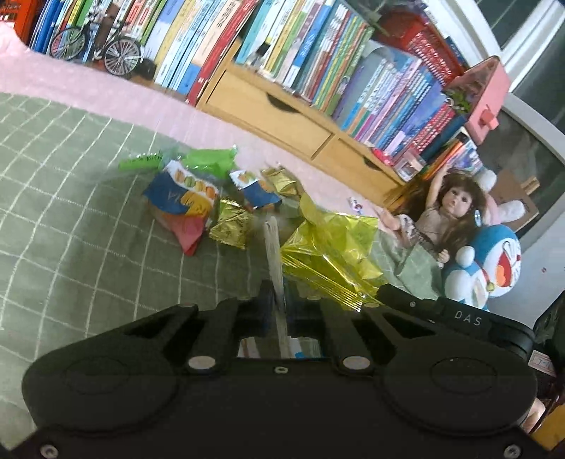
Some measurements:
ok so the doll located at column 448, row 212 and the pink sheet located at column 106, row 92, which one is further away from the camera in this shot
the doll
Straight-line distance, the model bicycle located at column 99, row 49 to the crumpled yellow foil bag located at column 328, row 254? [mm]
about 461 millimetres
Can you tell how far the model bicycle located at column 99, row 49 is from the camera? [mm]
about 282 millimetres
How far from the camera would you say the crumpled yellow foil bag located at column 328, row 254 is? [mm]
about 235 millimetres
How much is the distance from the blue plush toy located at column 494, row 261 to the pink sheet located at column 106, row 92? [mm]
about 725 millimetres
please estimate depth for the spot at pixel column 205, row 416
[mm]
about 41 millimetres
